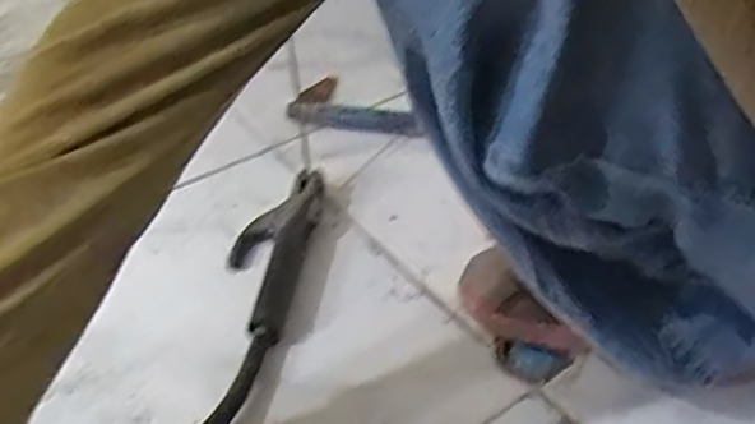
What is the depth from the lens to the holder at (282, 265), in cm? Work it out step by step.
Edges: (302, 171), (250, 332)
True span parallel to the image plane ≈ 14.7 cm
Span in the image = sqrt((302 - 250)^2 + (332 - 171)^2) = 169 px
Focal length ≈ 760 px
Distance from the camera = focal length * true span / span in the image = 760 * 14.7 / 169 = 66.1 cm
